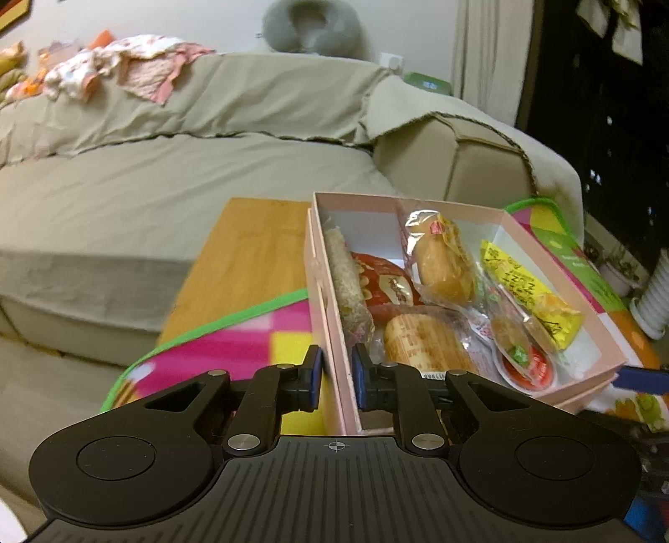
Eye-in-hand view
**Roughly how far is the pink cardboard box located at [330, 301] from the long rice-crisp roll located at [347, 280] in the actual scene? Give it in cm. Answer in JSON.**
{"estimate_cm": 4.2}

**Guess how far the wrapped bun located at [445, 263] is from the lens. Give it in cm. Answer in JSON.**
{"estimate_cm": 20.9}

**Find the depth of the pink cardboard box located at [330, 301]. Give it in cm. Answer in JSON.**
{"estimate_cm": 15.0}

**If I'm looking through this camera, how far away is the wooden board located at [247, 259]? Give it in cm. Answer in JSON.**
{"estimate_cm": 28.7}

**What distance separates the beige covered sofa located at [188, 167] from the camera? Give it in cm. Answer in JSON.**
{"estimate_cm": 60.1}

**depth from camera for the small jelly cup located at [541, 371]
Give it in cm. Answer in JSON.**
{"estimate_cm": 16.8}

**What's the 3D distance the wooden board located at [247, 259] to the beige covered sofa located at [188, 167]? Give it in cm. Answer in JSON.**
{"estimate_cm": 45.2}

